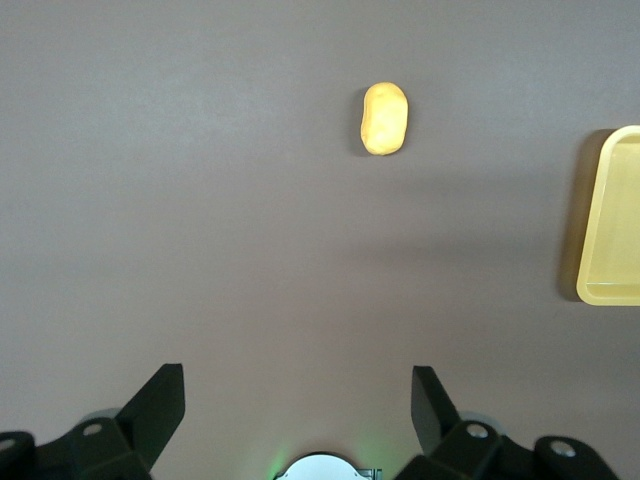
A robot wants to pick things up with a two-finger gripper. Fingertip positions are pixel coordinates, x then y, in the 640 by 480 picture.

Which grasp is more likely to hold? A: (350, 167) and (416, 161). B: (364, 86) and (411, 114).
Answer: B

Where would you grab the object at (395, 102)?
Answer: [[354, 120], [410, 120]]

